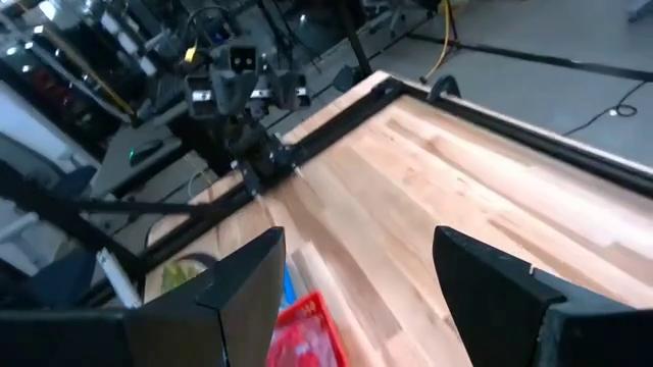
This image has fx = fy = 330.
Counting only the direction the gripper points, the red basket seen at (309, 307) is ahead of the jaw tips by 24.8 centimetres.
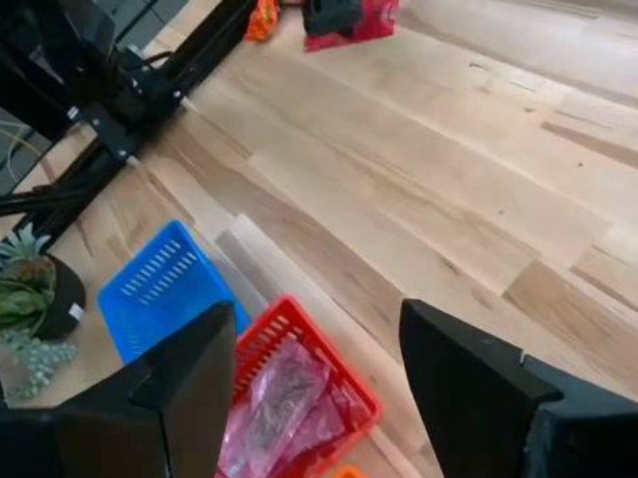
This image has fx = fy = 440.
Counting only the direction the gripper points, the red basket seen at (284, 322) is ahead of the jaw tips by 21.1 centimetres.
